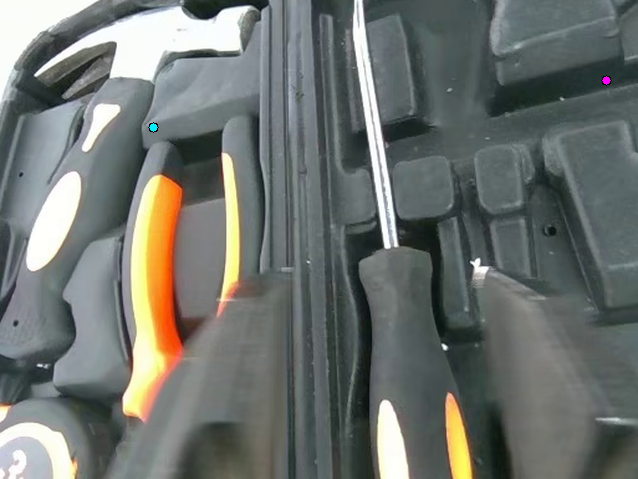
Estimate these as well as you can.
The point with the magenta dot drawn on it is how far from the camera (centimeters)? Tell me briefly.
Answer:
14.3 cm.
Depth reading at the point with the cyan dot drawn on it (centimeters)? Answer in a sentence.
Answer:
Its depth is about 19.1 cm.
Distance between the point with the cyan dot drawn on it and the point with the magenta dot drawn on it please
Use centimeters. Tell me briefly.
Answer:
About 15.6 cm, straight-line.
